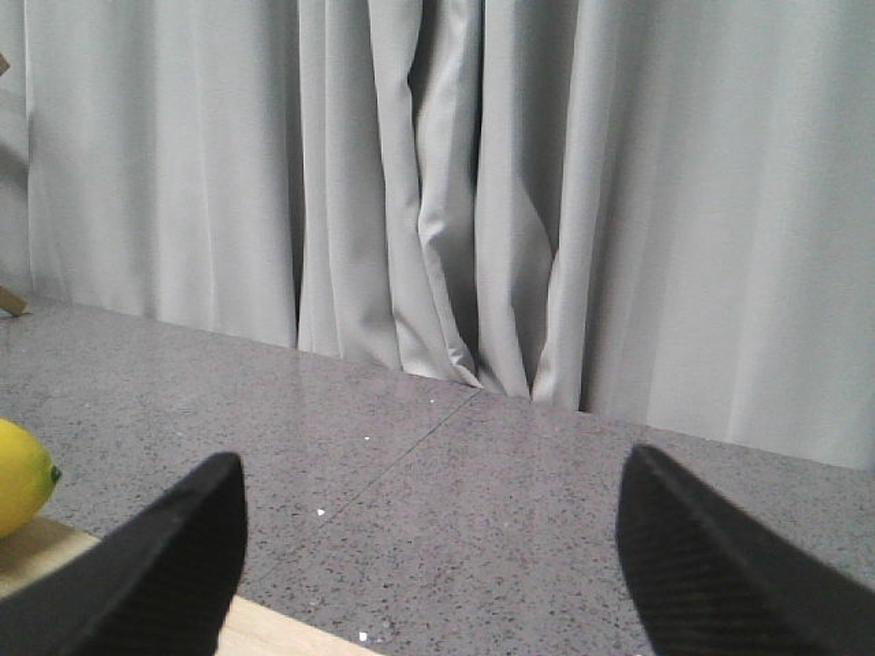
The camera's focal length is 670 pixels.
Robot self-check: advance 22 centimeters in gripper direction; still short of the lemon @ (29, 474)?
no
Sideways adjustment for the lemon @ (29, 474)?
7.0 inches to the left or so.
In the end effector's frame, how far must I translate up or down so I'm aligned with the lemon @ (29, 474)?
You'd move 3.9 inches down.
